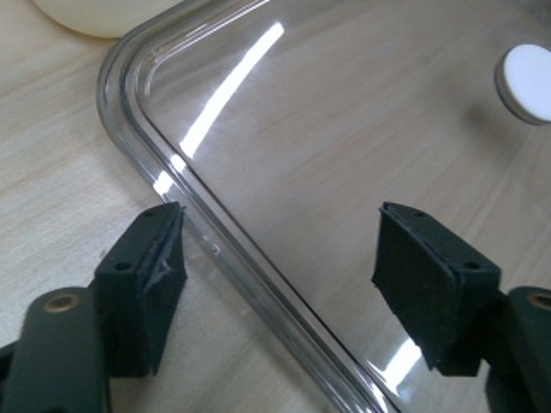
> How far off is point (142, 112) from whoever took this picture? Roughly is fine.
The depth is 12 cm.
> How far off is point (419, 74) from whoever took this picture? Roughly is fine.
The depth is 19 cm.
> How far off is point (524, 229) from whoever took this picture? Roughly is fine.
The depth is 17 cm.
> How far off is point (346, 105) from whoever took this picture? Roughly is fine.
The depth is 16 cm.
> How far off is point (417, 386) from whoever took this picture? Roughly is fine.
The depth is 12 cm.
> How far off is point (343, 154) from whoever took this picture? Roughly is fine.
The depth is 15 cm.
